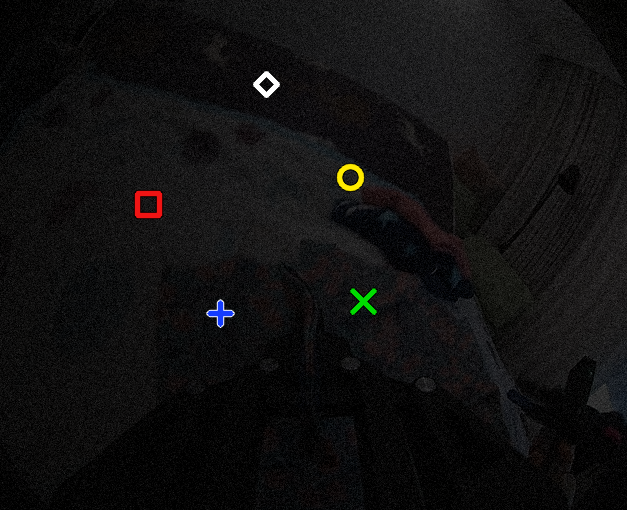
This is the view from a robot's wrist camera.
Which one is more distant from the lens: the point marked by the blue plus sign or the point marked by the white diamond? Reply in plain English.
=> It's the point marked by the white diamond.
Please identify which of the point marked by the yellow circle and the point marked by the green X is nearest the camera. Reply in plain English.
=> The point marked by the green X is nearer.
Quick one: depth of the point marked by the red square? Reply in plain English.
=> I'd estimate 271 millimetres.
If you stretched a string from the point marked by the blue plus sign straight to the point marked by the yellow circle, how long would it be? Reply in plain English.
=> ~657 millimetres
